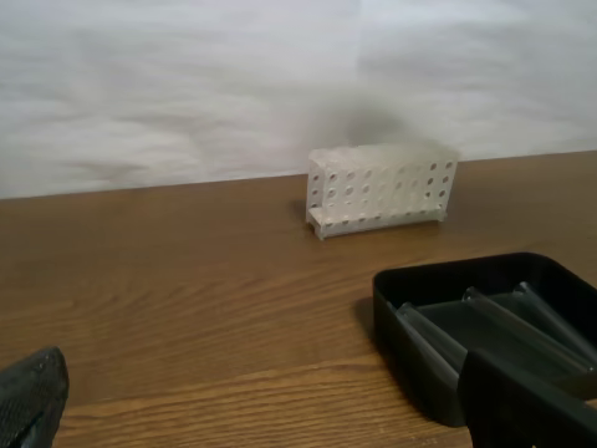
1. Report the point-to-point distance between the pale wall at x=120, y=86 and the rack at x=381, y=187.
about 36.8 centimeters
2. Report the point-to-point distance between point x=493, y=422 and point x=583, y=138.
about 90.6 centimeters
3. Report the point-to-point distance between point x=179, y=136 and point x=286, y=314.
about 33.8 centimeters
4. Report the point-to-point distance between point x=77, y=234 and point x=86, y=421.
about 27.5 centimeters
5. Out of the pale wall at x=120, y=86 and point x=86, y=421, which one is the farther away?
the pale wall at x=120, y=86
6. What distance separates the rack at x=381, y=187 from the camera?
about 49.7 centimeters
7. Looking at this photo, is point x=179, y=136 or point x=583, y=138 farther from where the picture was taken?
point x=583, y=138
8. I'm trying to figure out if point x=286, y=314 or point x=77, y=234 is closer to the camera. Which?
point x=286, y=314
